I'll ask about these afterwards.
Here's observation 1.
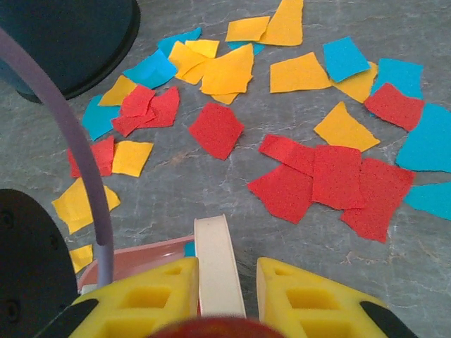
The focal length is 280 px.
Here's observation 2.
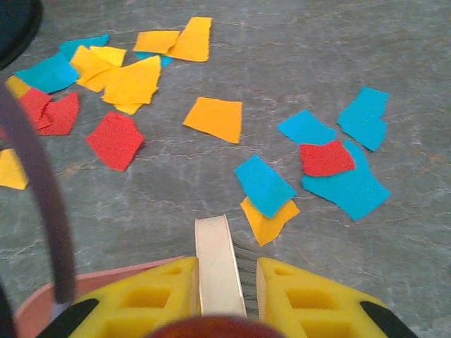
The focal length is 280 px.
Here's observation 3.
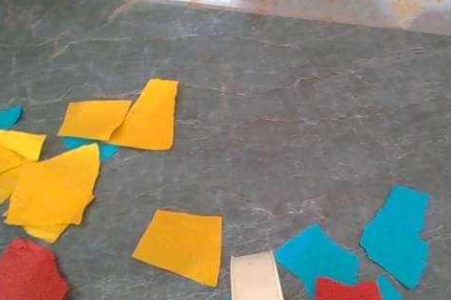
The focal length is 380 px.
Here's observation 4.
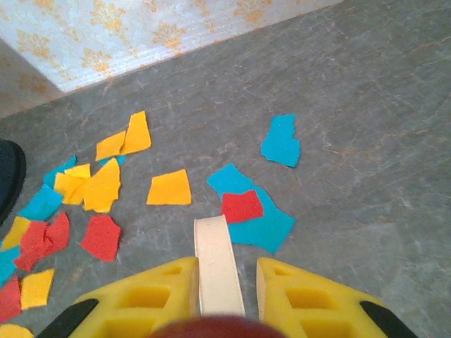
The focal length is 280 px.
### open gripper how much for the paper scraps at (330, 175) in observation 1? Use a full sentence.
The span of the paper scraps at (330, 175) in observation 1 from edge to edge is 1.6 inches.

